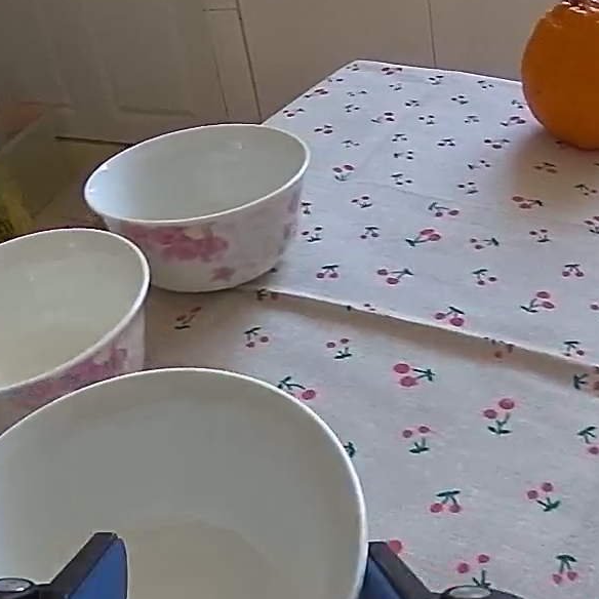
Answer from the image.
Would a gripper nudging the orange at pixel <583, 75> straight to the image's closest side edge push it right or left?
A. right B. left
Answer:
A.
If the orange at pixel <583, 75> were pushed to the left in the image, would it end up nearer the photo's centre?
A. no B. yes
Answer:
B.
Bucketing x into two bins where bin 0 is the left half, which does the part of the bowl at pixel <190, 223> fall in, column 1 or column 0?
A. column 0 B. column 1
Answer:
A.
